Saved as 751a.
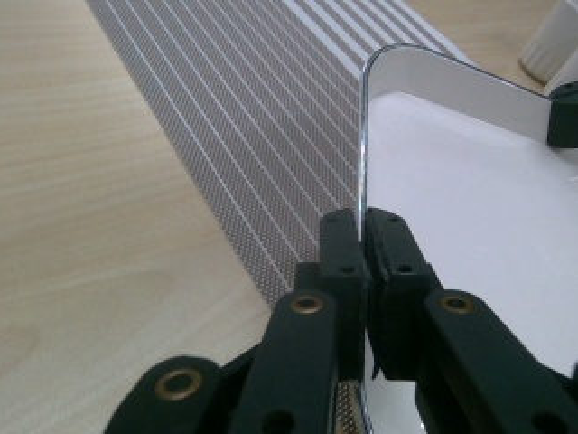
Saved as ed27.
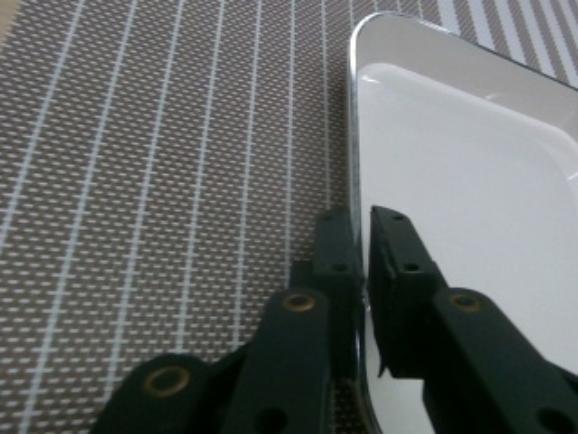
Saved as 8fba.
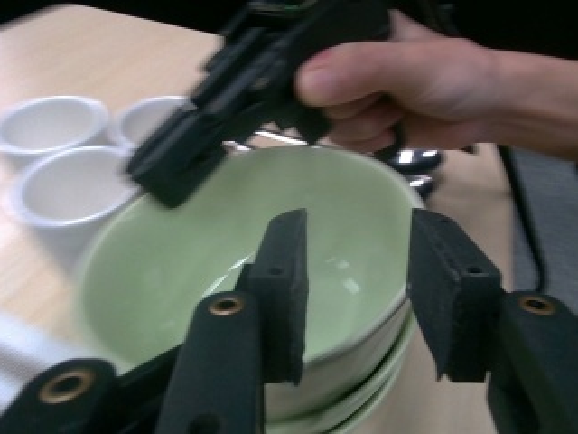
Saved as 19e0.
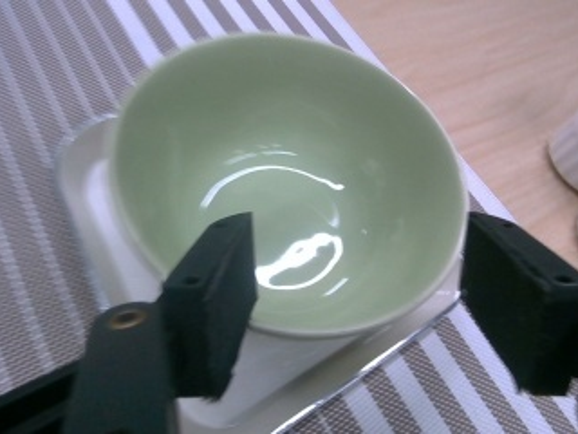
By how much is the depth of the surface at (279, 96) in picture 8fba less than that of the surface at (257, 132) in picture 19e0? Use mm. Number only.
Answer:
26
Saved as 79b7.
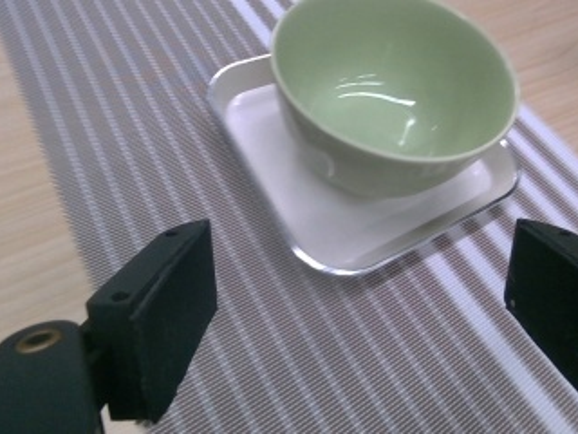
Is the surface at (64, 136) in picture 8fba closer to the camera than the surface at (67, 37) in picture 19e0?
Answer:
No.
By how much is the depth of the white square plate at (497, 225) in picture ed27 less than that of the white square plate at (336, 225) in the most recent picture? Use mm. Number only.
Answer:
74
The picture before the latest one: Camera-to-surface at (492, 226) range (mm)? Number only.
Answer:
87
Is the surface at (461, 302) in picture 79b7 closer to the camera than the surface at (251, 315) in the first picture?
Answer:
No.
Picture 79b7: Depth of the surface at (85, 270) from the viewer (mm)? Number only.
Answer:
194
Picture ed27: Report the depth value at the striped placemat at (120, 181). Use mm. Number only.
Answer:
101
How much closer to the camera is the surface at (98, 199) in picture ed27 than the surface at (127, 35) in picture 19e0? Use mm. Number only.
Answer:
139
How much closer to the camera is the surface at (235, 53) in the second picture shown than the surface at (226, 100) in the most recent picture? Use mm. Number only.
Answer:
118
